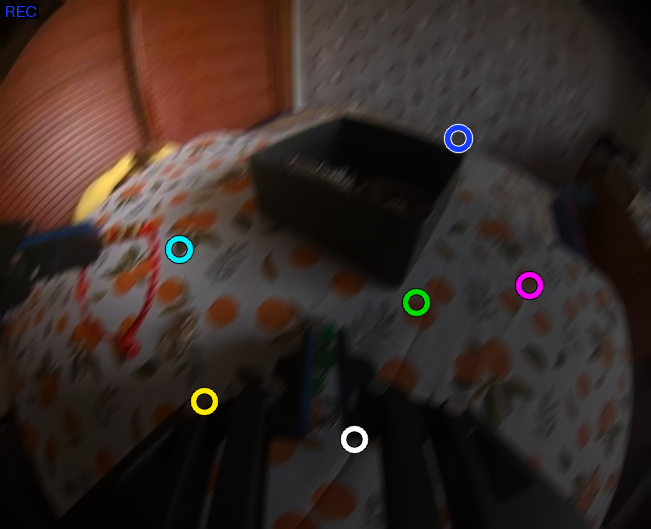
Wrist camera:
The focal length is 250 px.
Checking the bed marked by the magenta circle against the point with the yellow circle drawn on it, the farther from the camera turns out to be the bed marked by the magenta circle.
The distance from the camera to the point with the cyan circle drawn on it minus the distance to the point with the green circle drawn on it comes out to 2.8 cm.
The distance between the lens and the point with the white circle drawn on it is 6.7 cm.
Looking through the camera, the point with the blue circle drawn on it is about 153.7 cm away.
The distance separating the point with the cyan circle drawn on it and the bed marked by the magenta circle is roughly 29.1 cm.
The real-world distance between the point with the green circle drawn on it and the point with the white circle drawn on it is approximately 10.2 cm.
